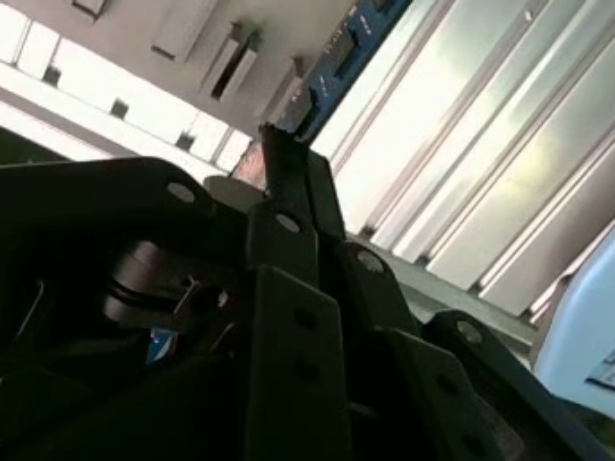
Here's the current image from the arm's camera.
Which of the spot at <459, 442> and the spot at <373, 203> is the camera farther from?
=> The spot at <373, 203>
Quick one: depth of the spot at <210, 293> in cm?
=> 11.4 cm
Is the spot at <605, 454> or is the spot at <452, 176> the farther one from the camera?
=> The spot at <452, 176>
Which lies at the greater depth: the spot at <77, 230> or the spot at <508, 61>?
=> The spot at <508, 61>
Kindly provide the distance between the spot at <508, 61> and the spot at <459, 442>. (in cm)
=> 31.4 cm
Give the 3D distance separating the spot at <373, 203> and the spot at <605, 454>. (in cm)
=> 30.2 cm
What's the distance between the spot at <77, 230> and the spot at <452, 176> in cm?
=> 32.9 cm
